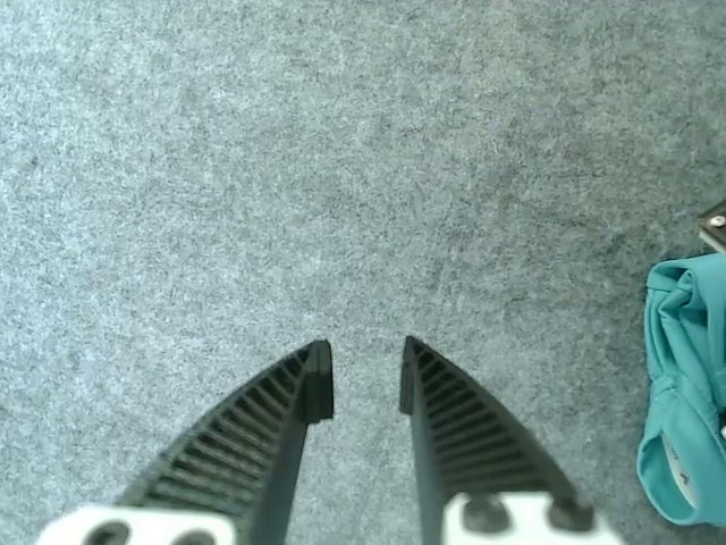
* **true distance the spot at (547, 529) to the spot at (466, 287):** 20.2 centimetres.
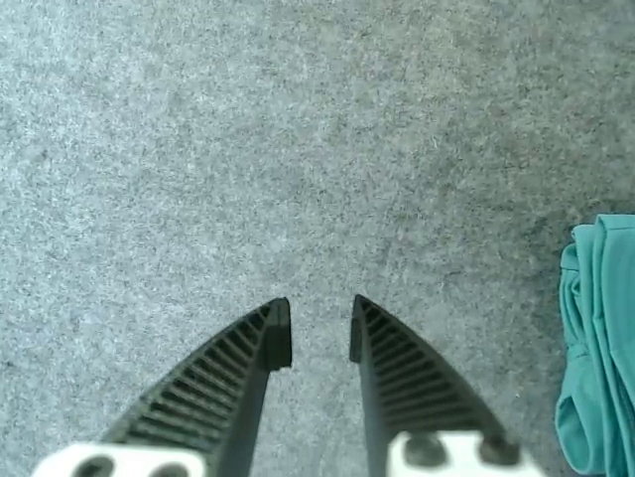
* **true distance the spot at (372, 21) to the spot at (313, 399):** 24.1 centimetres.
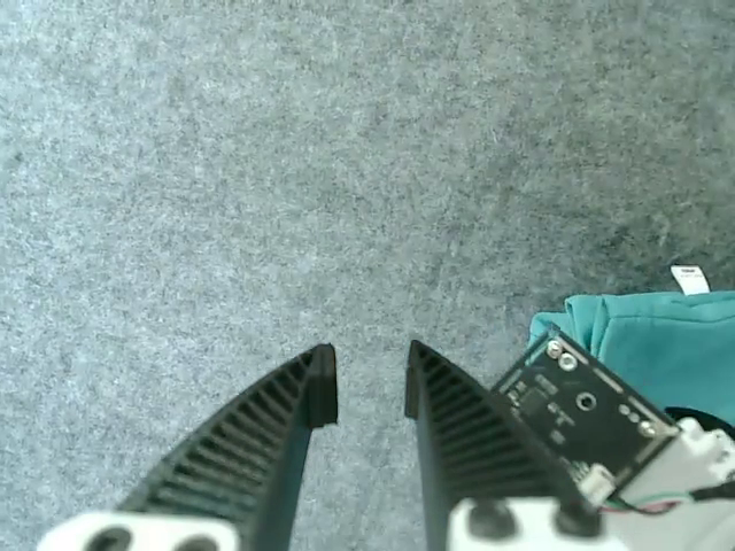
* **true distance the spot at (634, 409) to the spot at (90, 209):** 27.9 centimetres.
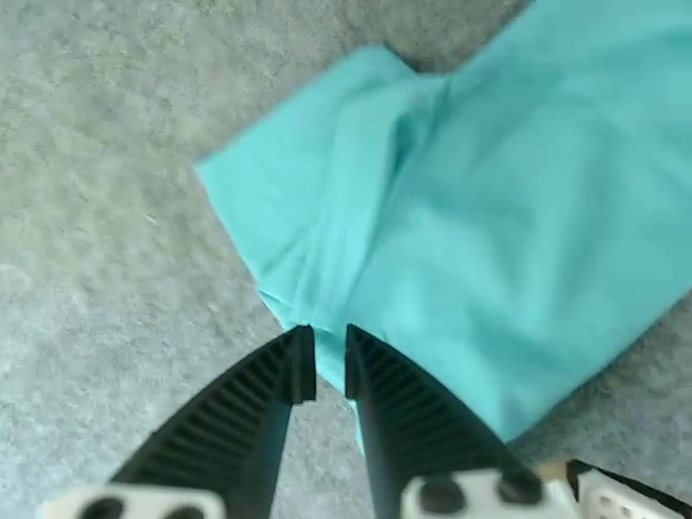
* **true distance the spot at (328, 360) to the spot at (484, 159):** 12.8 centimetres.
